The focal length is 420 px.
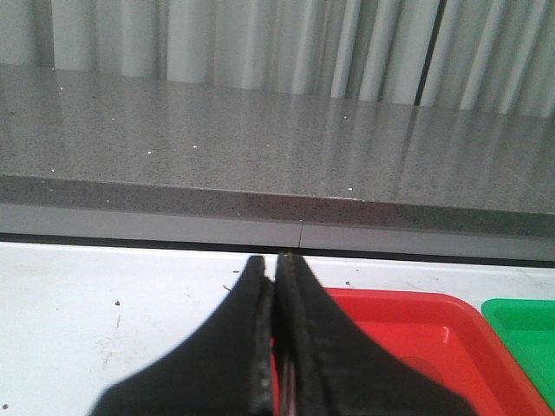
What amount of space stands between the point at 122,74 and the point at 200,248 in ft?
2.374

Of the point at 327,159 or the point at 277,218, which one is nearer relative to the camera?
the point at 277,218

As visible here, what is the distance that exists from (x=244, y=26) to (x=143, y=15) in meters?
0.253

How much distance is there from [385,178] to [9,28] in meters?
0.999

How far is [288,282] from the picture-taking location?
10.2 cm

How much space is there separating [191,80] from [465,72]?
748mm

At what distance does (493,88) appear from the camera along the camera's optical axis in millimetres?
1216

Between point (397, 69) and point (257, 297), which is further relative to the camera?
point (397, 69)

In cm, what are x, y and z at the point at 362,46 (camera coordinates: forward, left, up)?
(114.9, -22.5, 38.3)

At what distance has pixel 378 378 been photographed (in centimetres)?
6.5

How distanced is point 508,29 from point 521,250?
0.769m

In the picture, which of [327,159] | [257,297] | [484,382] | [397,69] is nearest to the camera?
[257,297]

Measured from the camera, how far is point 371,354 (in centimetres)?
7.2

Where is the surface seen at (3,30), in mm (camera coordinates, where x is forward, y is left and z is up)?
(1058, 679, 391)

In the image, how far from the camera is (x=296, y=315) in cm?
8.7

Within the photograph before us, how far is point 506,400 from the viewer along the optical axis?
39.1 cm

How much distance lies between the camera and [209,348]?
0.072m

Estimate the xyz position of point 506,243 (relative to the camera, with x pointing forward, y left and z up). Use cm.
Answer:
(62.6, -33.3, -7.9)

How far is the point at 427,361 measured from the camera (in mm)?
446

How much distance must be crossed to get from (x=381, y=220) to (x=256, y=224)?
174mm

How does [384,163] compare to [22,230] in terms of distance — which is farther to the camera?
[384,163]

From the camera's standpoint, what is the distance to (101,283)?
19.83 inches

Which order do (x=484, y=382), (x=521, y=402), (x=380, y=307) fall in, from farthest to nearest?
(x=380, y=307) > (x=484, y=382) > (x=521, y=402)
